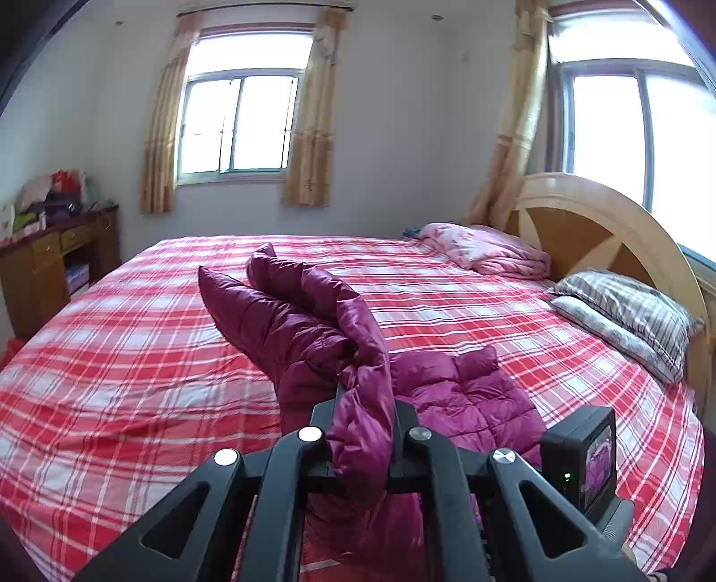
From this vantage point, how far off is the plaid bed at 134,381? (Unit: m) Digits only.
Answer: 0.307
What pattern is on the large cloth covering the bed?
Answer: It has a red and white plaid pattern.
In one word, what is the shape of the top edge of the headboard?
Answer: Curved
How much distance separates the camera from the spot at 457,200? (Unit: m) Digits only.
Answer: 2.108
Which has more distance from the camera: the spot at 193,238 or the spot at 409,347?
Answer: spot at 193,238
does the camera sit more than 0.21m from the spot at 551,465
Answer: Nope.
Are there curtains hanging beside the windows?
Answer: Yes, there are curtains hanging beside the windows.
